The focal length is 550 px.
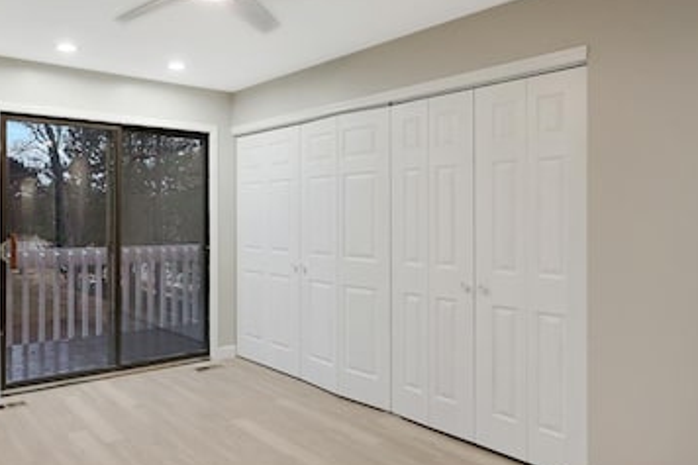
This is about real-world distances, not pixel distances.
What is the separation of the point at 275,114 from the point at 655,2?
2.80 metres

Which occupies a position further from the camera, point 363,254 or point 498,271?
point 363,254

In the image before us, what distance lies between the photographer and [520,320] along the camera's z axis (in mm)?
3218

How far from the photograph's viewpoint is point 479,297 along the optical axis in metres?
3.39

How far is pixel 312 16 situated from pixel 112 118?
6.77 feet

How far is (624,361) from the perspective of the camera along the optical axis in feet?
9.38

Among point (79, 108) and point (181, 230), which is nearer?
point (79, 108)

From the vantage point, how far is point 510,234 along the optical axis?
10.6 feet

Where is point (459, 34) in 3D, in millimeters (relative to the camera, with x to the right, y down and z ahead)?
(635, -1199, 3430)

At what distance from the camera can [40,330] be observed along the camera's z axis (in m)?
4.29

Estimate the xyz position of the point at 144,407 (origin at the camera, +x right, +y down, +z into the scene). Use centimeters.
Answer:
(-145, 123, 368)

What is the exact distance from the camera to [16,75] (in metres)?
3.74

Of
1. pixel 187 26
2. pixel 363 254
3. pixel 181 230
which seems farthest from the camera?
pixel 181 230

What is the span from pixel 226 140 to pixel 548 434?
11.6 feet

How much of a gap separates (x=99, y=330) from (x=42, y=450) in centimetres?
180

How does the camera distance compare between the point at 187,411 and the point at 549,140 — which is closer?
the point at 549,140

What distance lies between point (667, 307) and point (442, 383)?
1.33m

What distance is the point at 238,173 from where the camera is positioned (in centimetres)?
509

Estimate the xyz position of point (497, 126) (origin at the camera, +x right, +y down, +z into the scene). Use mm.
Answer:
(806, -607, 3283)

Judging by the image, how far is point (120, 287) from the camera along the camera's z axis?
4435 millimetres

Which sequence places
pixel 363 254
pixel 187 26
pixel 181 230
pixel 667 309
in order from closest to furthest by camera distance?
pixel 667 309 → pixel 187 26 → pixel 363 254 → pixel 181 230

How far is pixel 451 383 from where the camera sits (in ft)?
11.6

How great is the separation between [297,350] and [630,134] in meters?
2.85
